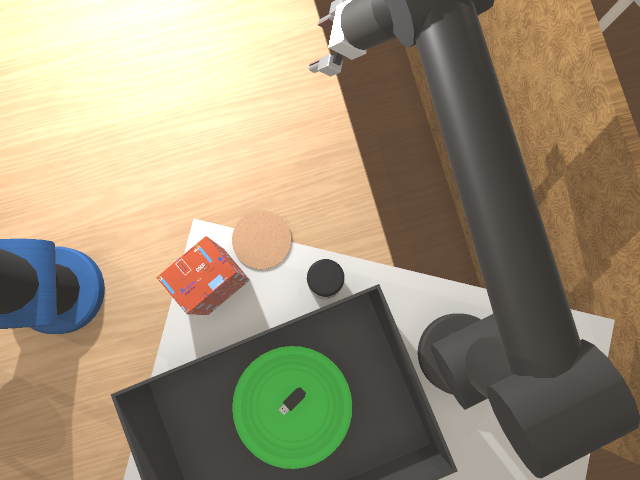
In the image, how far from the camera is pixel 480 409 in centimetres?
99.6

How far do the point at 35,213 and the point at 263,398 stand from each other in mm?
474

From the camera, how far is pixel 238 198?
1038 millimetres

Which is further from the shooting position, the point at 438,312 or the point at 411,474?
the point at 438,312

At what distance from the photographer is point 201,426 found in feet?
3.247

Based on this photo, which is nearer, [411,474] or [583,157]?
[411,474]

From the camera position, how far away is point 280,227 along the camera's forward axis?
40.43 inches

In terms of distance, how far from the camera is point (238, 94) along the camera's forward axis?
106.0cm

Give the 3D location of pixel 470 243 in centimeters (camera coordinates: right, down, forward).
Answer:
(43.8, 1.0, 186.1)

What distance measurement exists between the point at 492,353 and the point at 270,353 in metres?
0.369

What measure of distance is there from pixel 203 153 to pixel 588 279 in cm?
71.2

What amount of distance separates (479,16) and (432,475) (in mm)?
917

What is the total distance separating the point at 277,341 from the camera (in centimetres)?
100.6

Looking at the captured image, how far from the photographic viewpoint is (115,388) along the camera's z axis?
39.42 inches

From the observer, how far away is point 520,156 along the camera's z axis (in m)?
0.658

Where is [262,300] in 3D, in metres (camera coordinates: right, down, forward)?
(-0.091, 0.096, 1.017)

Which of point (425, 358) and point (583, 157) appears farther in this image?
point (583, 157)
